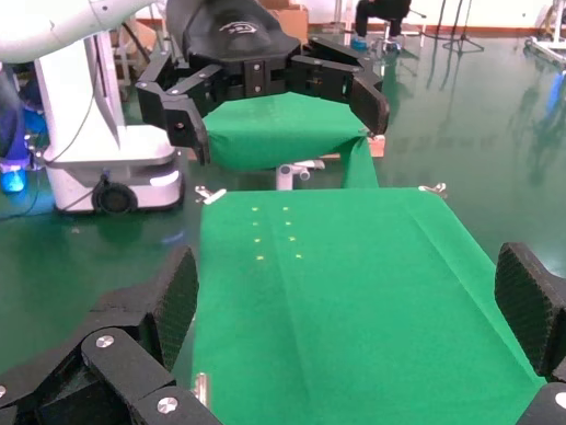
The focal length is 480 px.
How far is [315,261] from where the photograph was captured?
0.89m

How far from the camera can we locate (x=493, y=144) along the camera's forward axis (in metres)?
2.64

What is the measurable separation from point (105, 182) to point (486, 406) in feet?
5.31

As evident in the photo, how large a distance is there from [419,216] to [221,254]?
1.401 feet

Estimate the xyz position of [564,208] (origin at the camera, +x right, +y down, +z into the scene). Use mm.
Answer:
(1246, -18, 2023)

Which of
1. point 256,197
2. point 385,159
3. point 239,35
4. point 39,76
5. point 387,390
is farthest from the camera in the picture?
point 385,159

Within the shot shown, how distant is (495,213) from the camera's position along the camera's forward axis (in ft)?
6.66

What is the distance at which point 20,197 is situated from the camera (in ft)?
6.85

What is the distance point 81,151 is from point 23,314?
2.121ft

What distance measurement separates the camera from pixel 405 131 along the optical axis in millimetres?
2825

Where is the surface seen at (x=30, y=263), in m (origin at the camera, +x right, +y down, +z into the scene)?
(-0.862, 0.176, 1.686)

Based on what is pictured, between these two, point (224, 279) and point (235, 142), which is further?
point (235, 142)

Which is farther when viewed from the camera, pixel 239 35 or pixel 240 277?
pixel 240 277

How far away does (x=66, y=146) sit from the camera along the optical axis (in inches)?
71.58

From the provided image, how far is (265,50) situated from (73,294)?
145.0 cm

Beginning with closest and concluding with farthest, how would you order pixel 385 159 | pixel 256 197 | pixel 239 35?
pixel 239 35 → pixel 256 197 → pixel 385 159

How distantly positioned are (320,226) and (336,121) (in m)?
0.58

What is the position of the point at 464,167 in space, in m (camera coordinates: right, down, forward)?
(0.939, -0.235, 2.410)

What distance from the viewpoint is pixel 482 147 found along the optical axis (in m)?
2.61

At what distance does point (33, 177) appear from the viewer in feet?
7.36

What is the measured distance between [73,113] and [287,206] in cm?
109.3

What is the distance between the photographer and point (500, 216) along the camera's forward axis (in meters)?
2.00

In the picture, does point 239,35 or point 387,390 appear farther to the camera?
point 387,390
